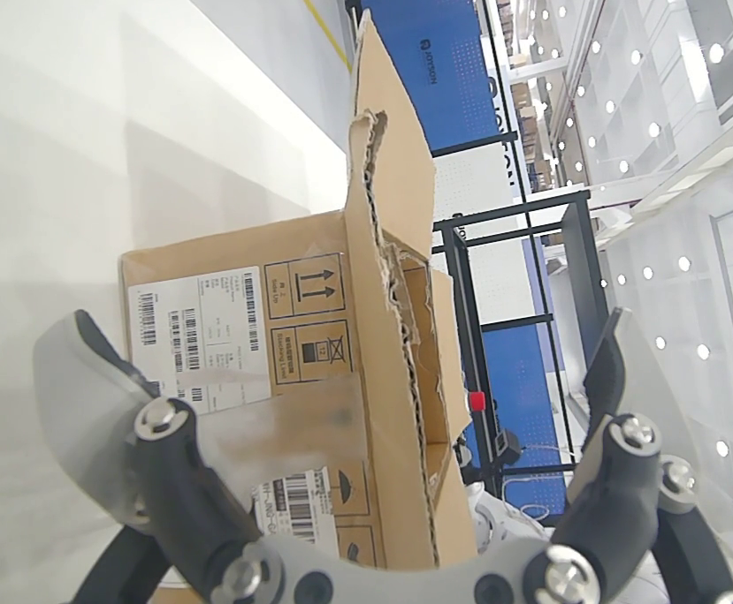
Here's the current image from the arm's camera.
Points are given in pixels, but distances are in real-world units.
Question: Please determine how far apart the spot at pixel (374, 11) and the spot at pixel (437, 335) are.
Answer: Estimated: 3.80 meters.

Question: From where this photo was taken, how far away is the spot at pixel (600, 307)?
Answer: Around 0.96 meters.

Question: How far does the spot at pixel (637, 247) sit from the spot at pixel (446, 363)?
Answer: My estimate is 6.20 meters.

